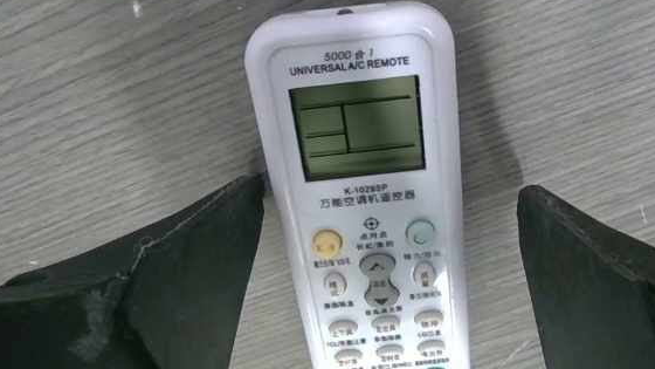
Am I, at my fingertips, closer than 2 cm to the white remote control seen at (352, 79)?
No.
